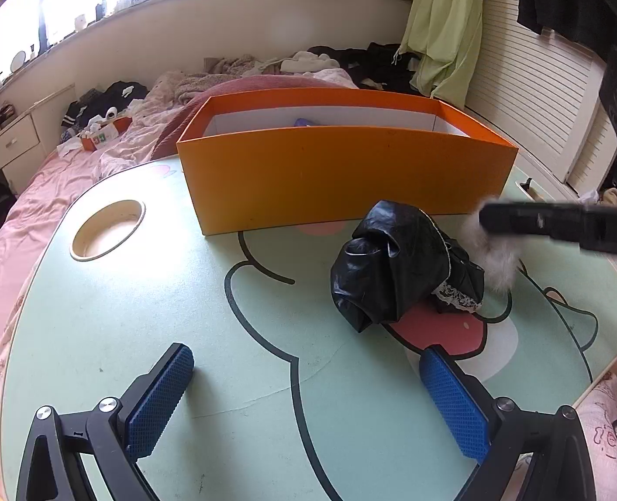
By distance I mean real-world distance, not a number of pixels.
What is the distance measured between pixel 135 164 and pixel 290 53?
98.7cm

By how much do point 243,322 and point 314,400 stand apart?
0.166ft

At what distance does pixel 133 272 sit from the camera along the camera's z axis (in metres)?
0.14

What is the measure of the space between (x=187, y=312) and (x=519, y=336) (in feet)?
0.62

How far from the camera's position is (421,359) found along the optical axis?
106 millimetres

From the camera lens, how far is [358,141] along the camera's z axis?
0.14 metres

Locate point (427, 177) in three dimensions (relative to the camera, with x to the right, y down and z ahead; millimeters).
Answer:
(80, -50, 164)

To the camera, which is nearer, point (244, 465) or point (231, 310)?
point (244, 465)

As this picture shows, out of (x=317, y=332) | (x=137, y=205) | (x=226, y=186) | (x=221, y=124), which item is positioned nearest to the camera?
(x=317, y=332)

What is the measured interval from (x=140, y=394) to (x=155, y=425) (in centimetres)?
1.2

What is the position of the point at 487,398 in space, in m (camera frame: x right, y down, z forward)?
(0.058, 0.046, 0.062)

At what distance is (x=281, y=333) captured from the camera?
12.1 centimetres

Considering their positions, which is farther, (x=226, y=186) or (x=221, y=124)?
(x=221, y=124)

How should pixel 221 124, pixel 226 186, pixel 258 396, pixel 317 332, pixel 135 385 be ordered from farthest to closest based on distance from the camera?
pixel 221 124 > pixel 226 186 > pixel 317 332 > pixel 258 396 > pixel 135 385

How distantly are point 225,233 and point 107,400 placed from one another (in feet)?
0.42

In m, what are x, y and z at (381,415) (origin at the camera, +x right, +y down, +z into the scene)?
(0.031, 0.068, 0.093)

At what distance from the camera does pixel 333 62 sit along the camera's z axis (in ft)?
3.02

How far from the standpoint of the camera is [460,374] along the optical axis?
78 mm

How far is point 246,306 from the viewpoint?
131 mm

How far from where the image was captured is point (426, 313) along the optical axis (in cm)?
12.9

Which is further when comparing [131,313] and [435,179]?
[435,179]

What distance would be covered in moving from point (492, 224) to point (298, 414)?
143 mm

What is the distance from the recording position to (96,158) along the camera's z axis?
0.66 m
